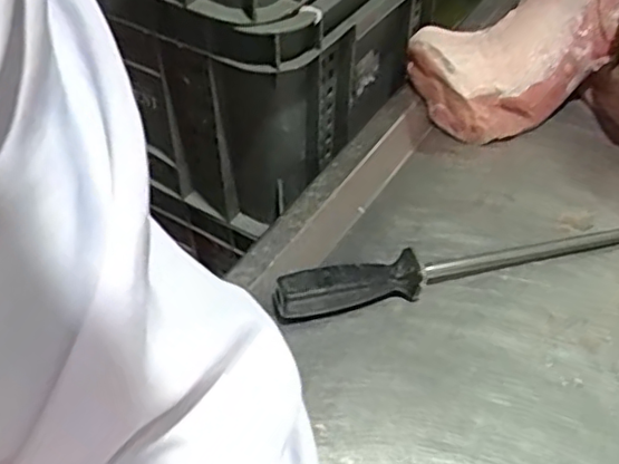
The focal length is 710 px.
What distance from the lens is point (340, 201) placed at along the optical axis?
2.232 ft

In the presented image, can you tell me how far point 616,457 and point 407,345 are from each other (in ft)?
0.547

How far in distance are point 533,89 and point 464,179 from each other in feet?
0.439

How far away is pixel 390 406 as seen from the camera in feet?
1.752

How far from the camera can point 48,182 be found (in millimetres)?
213

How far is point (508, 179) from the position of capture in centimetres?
71.3

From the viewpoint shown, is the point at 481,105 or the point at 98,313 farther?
the point at 481,105

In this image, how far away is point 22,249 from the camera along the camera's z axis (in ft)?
0.660

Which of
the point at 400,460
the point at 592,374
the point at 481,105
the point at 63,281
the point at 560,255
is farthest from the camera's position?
the point at 481,105

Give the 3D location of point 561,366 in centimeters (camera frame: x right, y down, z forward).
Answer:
(19.7, 10.5, 56.3)

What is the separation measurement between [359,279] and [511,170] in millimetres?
239

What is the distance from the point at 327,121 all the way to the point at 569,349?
12.76 inches

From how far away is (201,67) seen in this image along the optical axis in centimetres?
64.1

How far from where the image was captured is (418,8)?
0.813 meters

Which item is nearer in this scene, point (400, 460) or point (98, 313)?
point (98, 313)

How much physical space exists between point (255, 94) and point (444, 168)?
0.220m

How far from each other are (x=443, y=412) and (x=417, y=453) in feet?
0.125

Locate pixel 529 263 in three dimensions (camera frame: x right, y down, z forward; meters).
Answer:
(0.193, 0.028, 0.634)

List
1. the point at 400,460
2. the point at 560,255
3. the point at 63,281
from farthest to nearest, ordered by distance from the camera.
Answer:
the point at 560,255 → the point at 400,460 → the point at 63,281

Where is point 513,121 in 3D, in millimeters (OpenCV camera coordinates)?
(215, -117, 758)

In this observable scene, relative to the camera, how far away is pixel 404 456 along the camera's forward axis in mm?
507

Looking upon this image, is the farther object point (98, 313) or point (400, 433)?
point (400, 433)

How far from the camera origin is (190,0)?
1.968 feet
